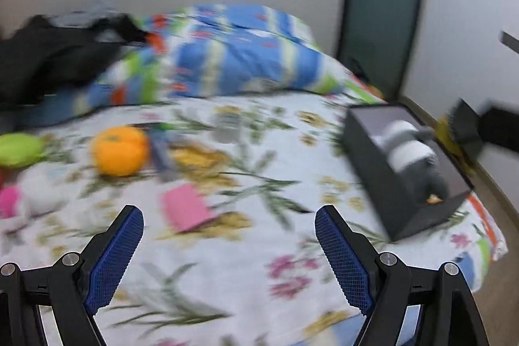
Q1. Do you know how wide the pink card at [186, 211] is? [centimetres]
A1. 7.7

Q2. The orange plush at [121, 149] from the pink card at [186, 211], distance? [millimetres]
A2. 204

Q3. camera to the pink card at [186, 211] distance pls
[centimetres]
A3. 44.9

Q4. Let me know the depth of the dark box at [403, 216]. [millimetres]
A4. 350

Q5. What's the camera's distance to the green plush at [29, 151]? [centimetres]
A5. 51.5

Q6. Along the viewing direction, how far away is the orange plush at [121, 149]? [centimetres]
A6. 51.3

